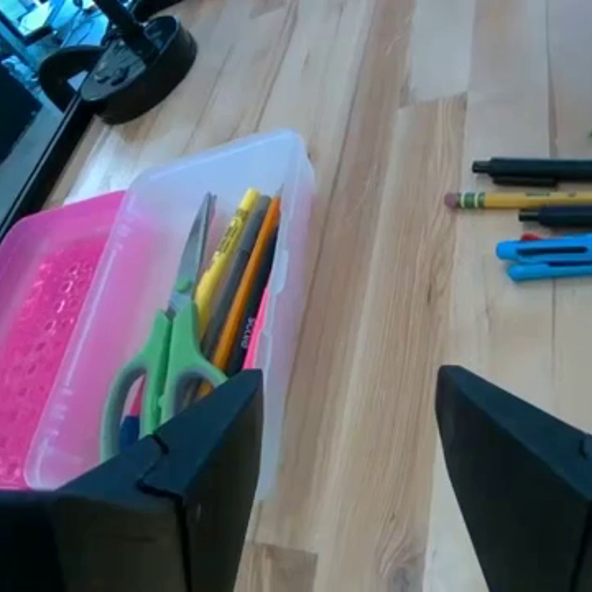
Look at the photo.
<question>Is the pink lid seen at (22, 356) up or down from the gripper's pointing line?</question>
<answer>down</answer>
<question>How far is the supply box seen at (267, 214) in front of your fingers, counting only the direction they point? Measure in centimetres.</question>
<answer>22.8</answer>
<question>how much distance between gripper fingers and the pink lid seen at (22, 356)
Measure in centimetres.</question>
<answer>34.6</answer>
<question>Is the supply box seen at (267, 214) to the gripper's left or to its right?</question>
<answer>left</answer>
